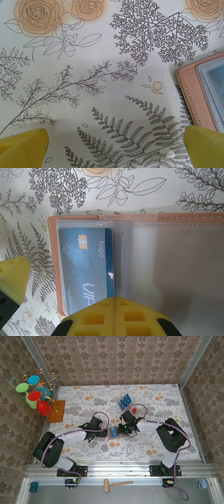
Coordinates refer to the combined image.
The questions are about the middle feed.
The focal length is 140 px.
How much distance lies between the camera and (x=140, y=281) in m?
0.098

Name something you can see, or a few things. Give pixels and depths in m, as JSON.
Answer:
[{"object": "blue card", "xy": [85, 273], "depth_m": 0.114}]

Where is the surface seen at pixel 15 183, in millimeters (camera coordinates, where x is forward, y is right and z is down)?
(158, -114, -80)

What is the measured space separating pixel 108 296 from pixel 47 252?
87mm

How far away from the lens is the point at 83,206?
112mm

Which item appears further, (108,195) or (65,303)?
(65,303)

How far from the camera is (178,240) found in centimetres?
8.0

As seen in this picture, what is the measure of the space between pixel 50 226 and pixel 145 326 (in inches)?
4.89

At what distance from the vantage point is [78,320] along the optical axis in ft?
0.207

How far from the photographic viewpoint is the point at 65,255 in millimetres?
121

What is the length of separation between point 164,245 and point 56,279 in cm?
11.7

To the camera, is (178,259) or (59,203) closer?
(178,259)

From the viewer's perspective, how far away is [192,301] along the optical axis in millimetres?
82

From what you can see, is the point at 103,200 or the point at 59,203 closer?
the point at 103,200

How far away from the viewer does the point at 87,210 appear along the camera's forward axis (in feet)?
0.363

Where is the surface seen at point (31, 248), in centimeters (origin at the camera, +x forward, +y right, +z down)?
(16.5, -9.9, -0.4)

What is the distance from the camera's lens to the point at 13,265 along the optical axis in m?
0.114

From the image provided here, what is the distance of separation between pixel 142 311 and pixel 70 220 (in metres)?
0.089
